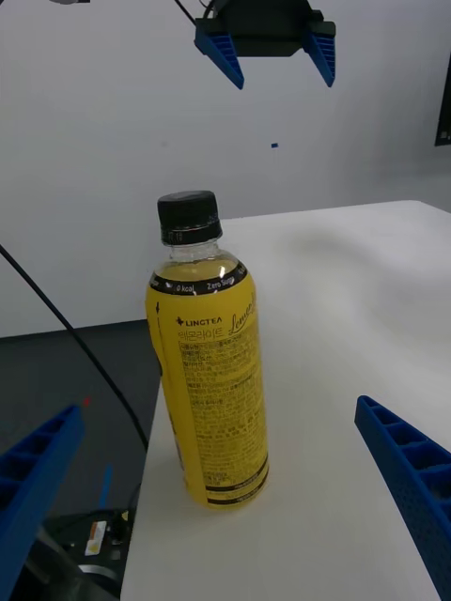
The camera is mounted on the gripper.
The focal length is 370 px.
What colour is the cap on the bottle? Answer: The bottle's cap is black.
Say how much deeper the point at (145,213) sits than the plastic bottle @ (209,362). Answer: 156.4 centimetres
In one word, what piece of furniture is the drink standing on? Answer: Table
Tell me if the point at (164,578) is beyond 40 centimetres from the camera. Answer: No
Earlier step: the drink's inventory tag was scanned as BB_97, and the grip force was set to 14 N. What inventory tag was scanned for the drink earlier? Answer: The drink's inventory tag was scanned as BB_97.
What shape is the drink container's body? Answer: Tall and cylindrical
